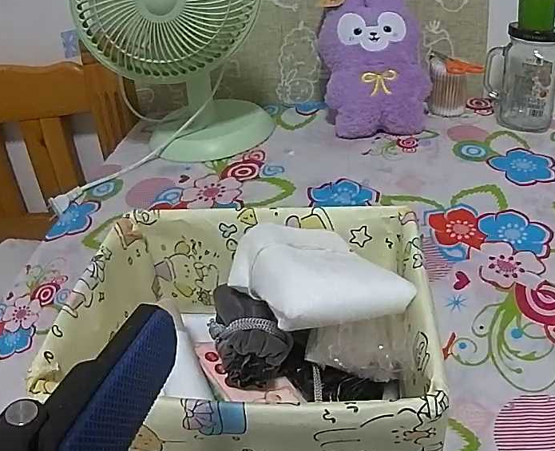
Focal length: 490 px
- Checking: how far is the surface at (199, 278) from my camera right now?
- Approx. 35 cm.
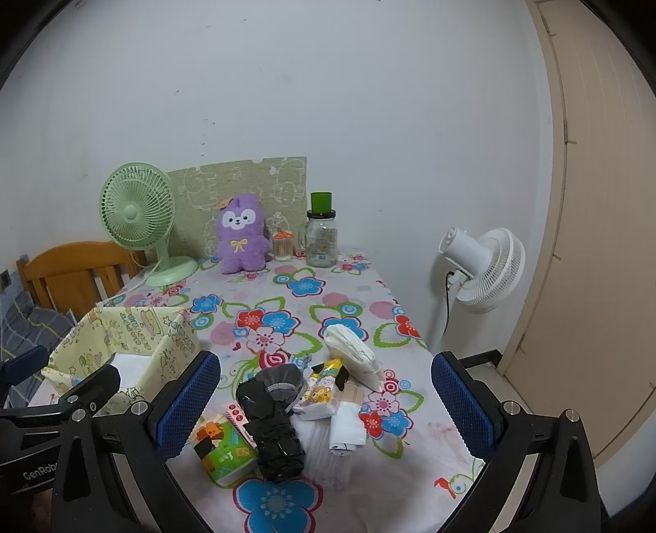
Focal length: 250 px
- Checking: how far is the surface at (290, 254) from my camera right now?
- Approx. 70 cm.
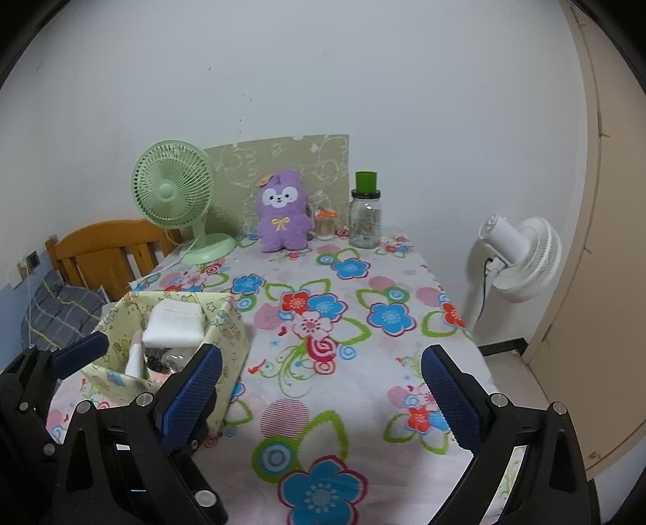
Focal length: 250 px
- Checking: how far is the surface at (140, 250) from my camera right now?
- Approx. 74 cm.
